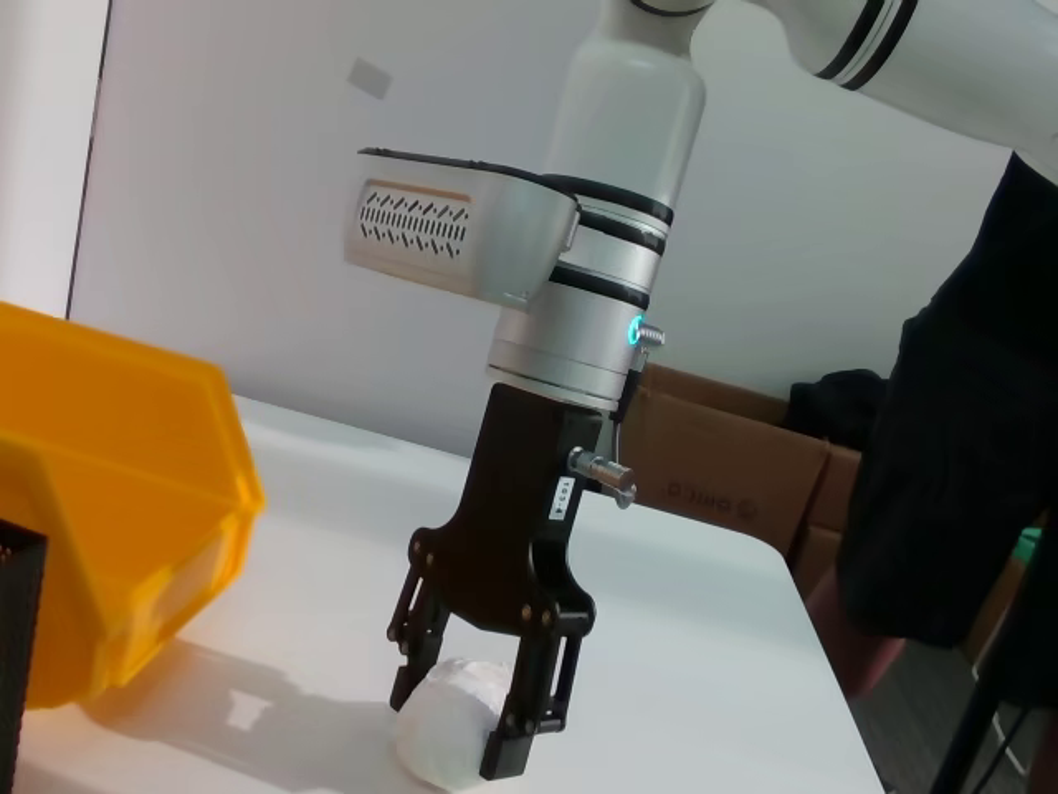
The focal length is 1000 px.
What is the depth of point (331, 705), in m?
0.455
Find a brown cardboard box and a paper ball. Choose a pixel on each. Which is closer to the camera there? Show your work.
Brown cardboard box: at (728, 472), depth ≈ 270.8 cm
Paper ball: at (450, 735), depth ≈ 40.6 cm
Compare the depths: 40.6 < 270.8
Closer: paper ball
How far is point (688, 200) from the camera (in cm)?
298.8
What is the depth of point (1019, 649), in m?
1.296
